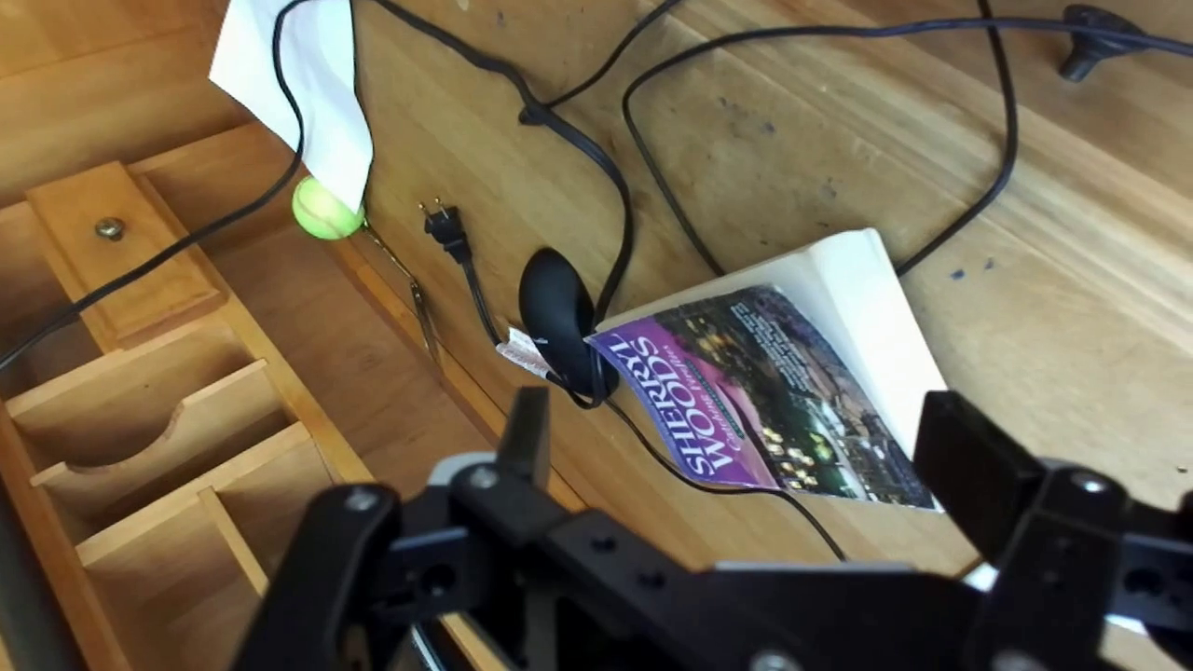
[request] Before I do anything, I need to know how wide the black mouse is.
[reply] 4.5 cm
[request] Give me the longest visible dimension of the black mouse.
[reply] 9.2 cm
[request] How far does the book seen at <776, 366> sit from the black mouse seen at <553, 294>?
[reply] 19.2 cm
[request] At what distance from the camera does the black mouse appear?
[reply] 42.3 cm
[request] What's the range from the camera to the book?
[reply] 26.2 cm
